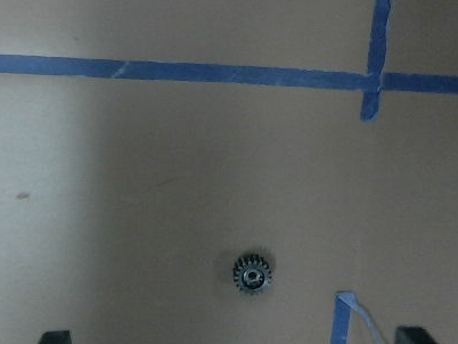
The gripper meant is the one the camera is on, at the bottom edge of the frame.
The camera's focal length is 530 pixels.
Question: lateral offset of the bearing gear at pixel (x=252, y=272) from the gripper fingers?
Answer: 2.4 centimeters right

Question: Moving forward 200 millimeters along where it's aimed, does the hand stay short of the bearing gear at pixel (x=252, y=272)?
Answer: no

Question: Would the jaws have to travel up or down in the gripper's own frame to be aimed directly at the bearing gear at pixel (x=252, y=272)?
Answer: down

